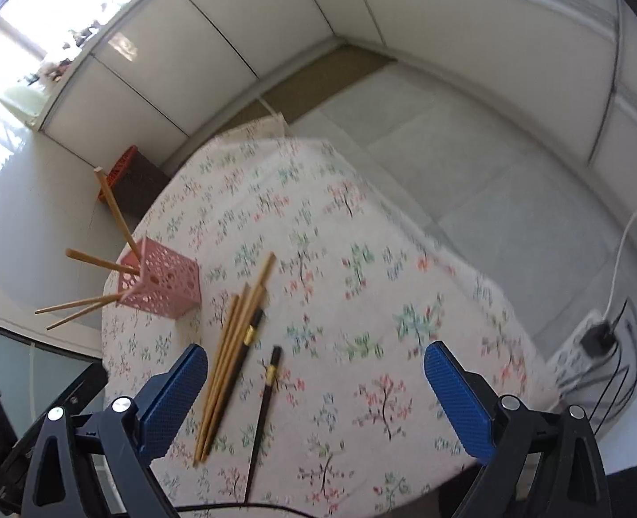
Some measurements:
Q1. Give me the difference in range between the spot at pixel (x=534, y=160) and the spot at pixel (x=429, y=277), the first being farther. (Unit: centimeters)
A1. 22.7 centimetres

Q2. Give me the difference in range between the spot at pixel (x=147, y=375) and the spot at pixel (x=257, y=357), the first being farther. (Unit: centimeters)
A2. 7.4 centimetres

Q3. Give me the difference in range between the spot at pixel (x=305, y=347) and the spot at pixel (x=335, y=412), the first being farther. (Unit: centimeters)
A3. 3.8 centimetres

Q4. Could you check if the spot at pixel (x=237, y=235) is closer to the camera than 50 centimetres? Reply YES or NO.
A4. YES

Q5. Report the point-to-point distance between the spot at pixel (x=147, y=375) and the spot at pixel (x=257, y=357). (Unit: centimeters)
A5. 23.9 centimetres

